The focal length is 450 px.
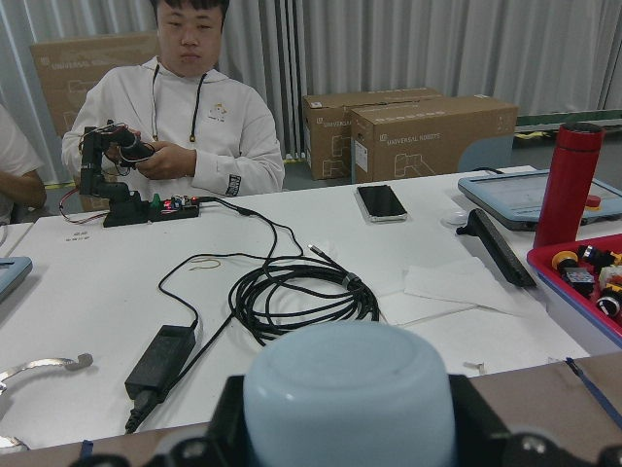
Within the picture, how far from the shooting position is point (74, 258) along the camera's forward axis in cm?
84.5

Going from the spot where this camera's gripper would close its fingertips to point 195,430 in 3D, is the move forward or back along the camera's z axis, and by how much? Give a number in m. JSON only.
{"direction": "forward", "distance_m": 0.250}

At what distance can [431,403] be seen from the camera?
11.7 centimetres

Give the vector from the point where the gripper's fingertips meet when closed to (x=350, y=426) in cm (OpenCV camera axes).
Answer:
(-0.3, -1.2, -5.2)

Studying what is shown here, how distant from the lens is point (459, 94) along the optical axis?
132.97 inches

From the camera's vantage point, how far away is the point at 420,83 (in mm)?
3294

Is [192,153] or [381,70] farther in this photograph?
[381,70]

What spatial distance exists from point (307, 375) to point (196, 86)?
126.2cm

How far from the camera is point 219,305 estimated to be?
0.704m

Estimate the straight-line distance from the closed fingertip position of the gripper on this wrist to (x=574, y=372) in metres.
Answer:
0.400

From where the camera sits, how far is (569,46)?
3.293 metres

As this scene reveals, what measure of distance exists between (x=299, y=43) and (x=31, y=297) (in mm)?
2642

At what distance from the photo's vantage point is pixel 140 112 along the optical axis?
1239mm

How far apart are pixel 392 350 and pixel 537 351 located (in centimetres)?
54.6

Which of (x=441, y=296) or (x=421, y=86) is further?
(x=421, y=86)

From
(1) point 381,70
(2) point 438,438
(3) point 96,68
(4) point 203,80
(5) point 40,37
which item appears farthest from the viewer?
(1) point 381,70

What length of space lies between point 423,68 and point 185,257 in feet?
9.517

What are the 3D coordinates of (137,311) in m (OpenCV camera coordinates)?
(-0.271, 0.121, 0.699)

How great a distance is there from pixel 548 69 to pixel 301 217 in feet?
10.591

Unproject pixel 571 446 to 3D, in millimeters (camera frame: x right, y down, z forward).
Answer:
(224, 184, 389)

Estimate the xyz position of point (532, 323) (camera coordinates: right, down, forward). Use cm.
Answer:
(30.8, 12.7, 63.6)

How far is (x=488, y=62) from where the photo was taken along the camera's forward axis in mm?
3299

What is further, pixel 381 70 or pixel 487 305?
pixel 381 70

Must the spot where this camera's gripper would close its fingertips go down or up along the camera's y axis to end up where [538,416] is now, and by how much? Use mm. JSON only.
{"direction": "down", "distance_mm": 112}

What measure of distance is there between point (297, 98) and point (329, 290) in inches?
103.30

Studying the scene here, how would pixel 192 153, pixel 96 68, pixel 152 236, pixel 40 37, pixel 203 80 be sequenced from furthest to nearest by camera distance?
pixel 40 37 → pixel 96 68 → pixel 203 80 → pixel 192 153 → pixel 152 236

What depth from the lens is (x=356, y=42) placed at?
308.6 centimetres
